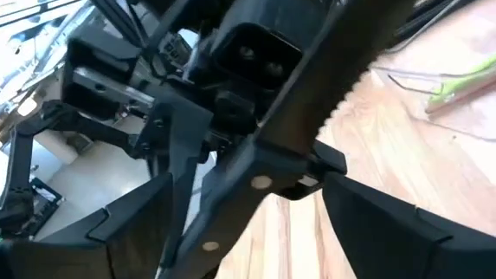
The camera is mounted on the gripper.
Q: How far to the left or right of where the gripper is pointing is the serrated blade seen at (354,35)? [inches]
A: Looks like 1 inch right.
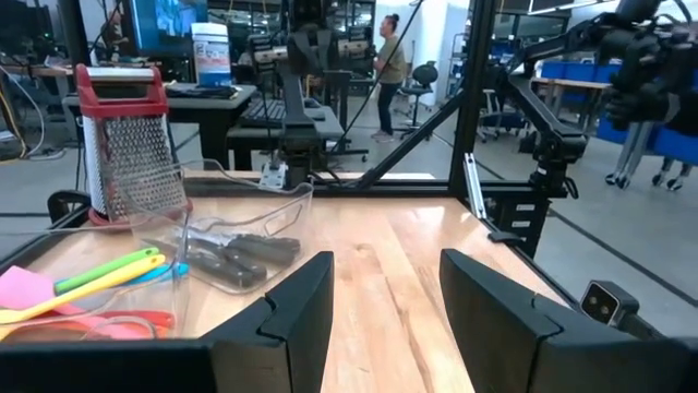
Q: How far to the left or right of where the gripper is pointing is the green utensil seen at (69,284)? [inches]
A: Looks like 13 inches left.
